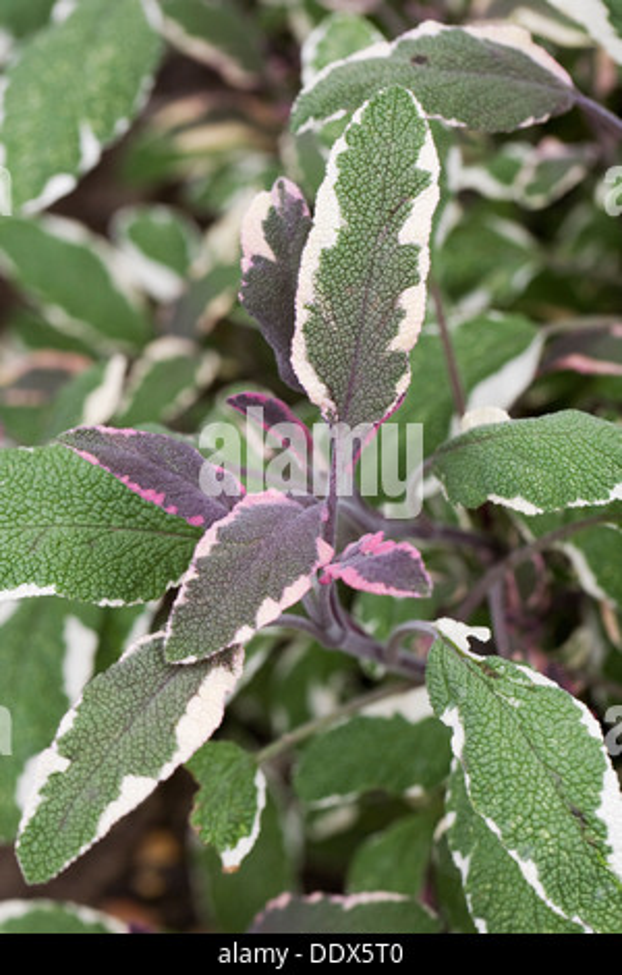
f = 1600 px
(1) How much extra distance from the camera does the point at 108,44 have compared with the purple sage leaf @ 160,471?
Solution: 109 mm
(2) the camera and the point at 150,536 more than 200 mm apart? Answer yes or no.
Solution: Yes
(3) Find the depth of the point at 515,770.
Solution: 241 mm
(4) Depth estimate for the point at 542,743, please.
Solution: 244 mm
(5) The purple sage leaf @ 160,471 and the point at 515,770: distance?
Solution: 72 mm
